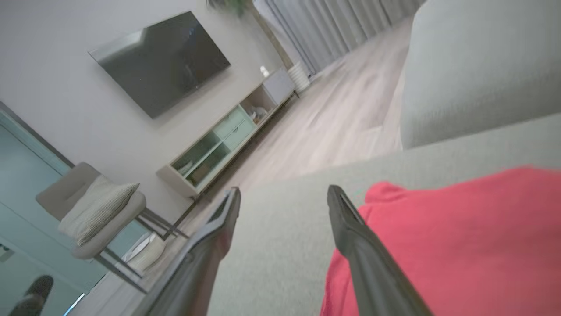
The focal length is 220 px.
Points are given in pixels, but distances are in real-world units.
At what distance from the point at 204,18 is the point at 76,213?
247.6cm

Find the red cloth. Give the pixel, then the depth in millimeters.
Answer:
(460,245), 108 millimeters

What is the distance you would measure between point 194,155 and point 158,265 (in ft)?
3.181

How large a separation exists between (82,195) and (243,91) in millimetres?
1985

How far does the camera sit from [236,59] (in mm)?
2741

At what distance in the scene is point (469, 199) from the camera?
0.114 meters

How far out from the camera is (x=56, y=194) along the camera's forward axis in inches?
52.86

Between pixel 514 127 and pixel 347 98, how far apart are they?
162.6 cm

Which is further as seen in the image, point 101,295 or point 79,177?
point 101,295

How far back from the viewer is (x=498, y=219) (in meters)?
0.100

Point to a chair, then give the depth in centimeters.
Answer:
(124,220), 125.6 centimeters

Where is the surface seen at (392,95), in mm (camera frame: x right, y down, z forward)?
(655, -471, 1262)

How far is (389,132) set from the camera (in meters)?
1.001

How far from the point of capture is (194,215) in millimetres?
1952

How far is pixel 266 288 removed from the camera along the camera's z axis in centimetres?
23.9

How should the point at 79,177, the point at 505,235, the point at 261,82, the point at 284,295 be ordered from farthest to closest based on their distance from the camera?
the point at 261,82 → the point at 79,177 → the point at 284,295 → the point at 505,235

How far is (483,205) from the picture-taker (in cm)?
10.7

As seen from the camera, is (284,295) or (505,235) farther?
(284,295)

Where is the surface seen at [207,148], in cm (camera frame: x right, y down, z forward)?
(-71.1, -26.4, 208.5)
